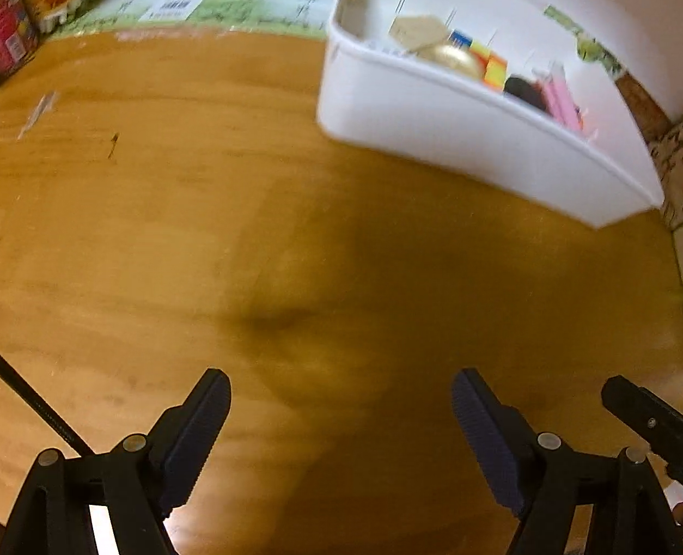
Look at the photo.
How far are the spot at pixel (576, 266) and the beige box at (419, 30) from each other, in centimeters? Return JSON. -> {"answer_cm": 26}
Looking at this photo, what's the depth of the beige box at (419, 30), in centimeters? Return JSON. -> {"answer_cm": 25}
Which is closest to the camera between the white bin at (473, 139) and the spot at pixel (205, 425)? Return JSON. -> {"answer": "spot at pixel (205, 425)"}
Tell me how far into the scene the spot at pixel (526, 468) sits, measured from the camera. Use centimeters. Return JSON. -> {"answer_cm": 6}
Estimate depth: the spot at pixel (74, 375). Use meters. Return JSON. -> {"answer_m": 0.14}
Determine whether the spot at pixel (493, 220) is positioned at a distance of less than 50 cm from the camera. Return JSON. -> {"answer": true}
